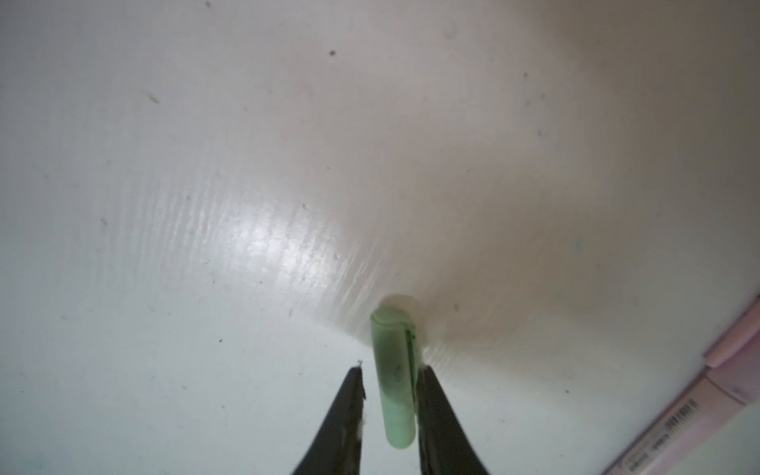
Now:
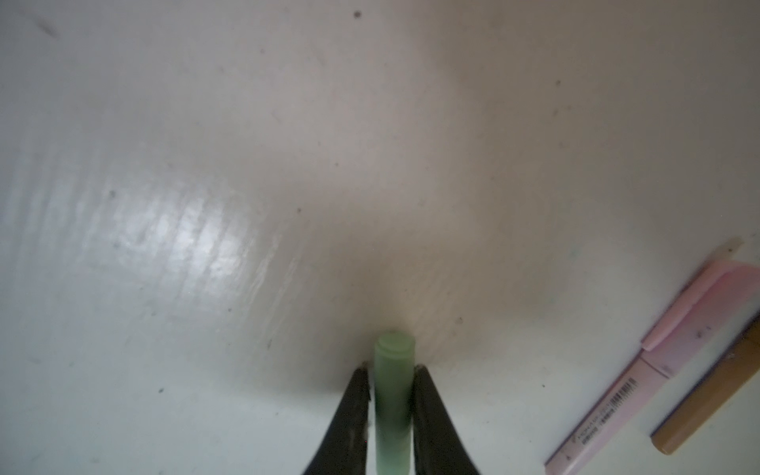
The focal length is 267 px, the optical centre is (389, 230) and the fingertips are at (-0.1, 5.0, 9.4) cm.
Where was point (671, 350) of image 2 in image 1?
[742, 370]
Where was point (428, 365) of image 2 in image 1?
[432, 361]
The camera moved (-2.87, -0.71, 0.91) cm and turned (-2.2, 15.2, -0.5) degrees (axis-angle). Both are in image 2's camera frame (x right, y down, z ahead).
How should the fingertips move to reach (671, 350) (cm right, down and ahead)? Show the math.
In image 1: (742, 370)
Lens distortion: small
Without the rotation = (742, 370) rotated by (2.2, -15.2, 0.5) degrees = (591, 328)
Shift in x = 591 - 671 = -80 px
Pixels from centre = 591 - 389 = 202 px
Depth = (focal length · move right - pixels from centre · move ahead) / shift = (267 · (-2.87) - 202 · 0.91) / (-80) = (-766.29 - 183.82) / (-80) = -950.11 / (-80) = 11.9 cm
Right of the camera ≈ 12.5 cm
Down from the camera ≈ 5.0 cm
From the fingertips = (right, down, depth) - fingertips = (12.5, 5.0, 11.9) - (-0.1, 5.0, 9.4) = (12.6, 0.0, 2.5) cm
If I closed now, would that point be between the fingertips? no
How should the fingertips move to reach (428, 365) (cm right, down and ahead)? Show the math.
In image 1: (432, 361)
Lens distortion: small
Without the rotation = (432, 361) rotated by (2.2, -15.2, 0.5) degrees = (359, 348)
Shift in x = 359 - 428 = -69 px
Pixels from centre = 359 - 389 = -30 px
Depth = (focal length · move right - pixels from centre · move ahead) / shift = (267 · (-2.87) - (-30) · 0.91) / (-69) = (-766.29 - (-27.3)) / (-69) = -738.99 / (-69) = 10.7 cm
Right of the camera ≈ 1.5 cm
Down from the camera ≈ 5.1 cm
From the fingertips = (right, down, depth) - fingertips = (1.5, 5.1, 10.7) - (-0.1, 5.0, 9.4) = (1.6, 0.1, 1.3) cm
If I closed now, would that point be between the fingertips? maybe
